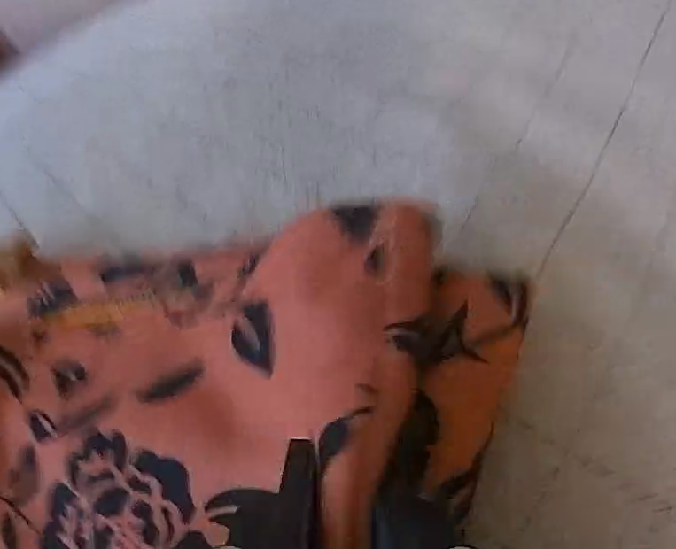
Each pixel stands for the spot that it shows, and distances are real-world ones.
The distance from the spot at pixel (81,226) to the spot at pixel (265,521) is 9.1 in.
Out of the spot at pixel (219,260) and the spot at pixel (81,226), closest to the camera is the spot at pixel (219,260).
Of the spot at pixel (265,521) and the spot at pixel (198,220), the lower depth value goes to the spot at pixel (265,521).
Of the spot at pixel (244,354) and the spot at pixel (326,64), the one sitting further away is the spot at pixel (326,64).
